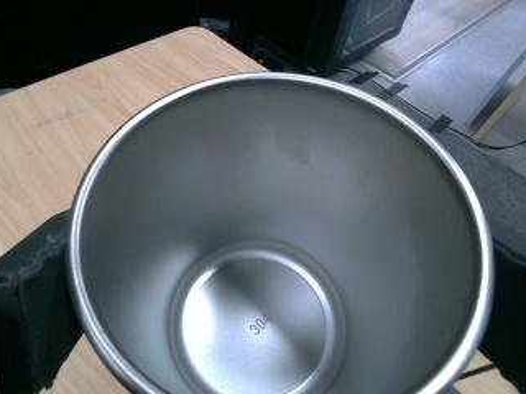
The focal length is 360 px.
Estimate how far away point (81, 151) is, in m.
0.367
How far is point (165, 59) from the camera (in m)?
0.474
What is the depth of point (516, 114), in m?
1.521
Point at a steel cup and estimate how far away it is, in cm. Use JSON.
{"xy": [281, 214], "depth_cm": 10.5}
